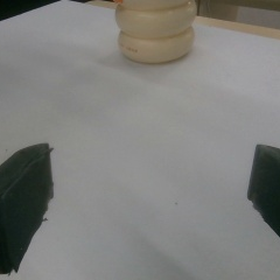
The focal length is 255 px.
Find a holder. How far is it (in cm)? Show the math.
Position in the image: (158, 32)
Edge pixels: (120, 31), (193, 31)
Apparent size = 193 - 120 = 73 px
Real size: about 9.1 cm
Depth = focal length * real size / apparent size = 255 * 9.1 / 73 = 31.8 cm
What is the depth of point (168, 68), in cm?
32.0
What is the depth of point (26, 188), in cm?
7.4
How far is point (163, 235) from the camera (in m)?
0.162
